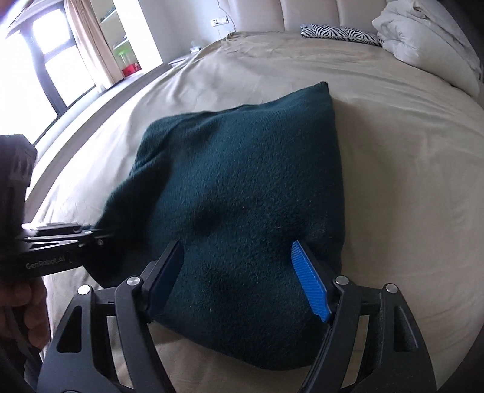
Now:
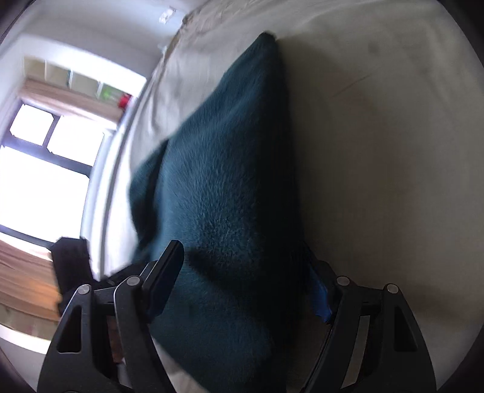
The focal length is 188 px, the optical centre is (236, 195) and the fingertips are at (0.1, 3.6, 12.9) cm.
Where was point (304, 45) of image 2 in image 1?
[348, 109]
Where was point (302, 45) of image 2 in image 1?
[346, 109]
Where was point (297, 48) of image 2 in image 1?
[343, 109]
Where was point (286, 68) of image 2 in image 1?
[335, 117]
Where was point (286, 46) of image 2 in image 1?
[335, 103]
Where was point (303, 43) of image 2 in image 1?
[347, 108]
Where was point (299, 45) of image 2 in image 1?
[345, 108]
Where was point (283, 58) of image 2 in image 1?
[334, 109]
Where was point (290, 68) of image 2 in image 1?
[337, 119]
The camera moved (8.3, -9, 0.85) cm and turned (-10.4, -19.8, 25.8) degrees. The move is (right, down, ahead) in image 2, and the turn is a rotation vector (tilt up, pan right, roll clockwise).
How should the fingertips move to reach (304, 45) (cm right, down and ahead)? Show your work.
Same point in image 1: (348, 109)
Lens distortion: too large to triangulate
Depth ≈ 13.7 cm
Right of the camera ≈ 6.9 cm
Down from the camera ≈ -15.4 cm
From the fingertips = (right, down, depth) - fingertips = (6.9, -15.4, 13.7) - (0.1, 3.6, 12.9) = (6.8, -19.0, 0.8) cm
Is that point where the fingertips would close? no
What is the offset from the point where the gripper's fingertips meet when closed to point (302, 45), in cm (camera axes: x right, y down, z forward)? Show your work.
Same point in image 1: (346, 109)
Lens distortion: too large to triangulate
Depth ≈ 13.9 cm
Right of the camera ≈ 6.8 cm
Down from the camera ≈ -15.5 cm
From the fingertips = (right, down, depth) - fingertips = (6.8, -15.5, 13.9) - (0.1, 3.6, 12.9) = (6.7, -19.1, 1.0) cm
Is that point where the fingertips would close? no
